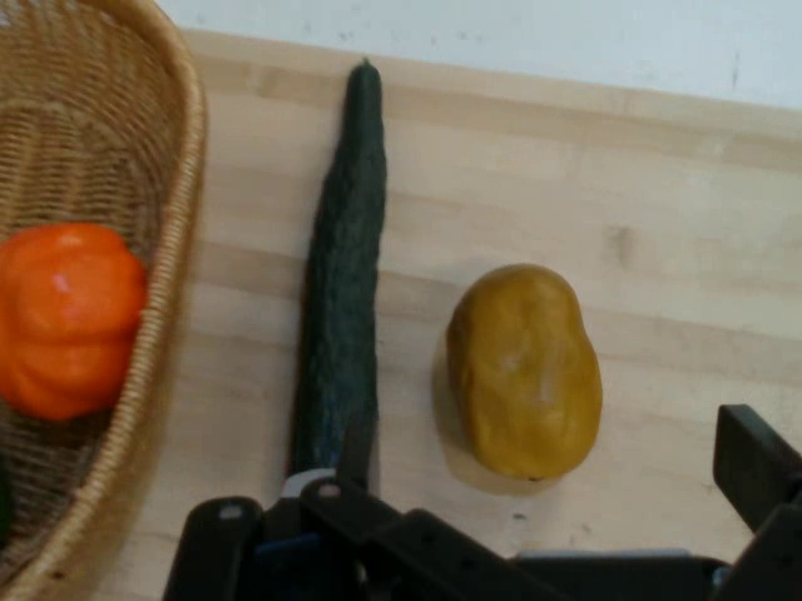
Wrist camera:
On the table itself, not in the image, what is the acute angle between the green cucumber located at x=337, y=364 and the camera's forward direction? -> 5°
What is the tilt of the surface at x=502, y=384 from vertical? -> 78°
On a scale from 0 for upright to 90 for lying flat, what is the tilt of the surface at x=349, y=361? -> 67°
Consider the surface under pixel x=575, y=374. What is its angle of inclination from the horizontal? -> 24°
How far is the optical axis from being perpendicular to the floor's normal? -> 63°
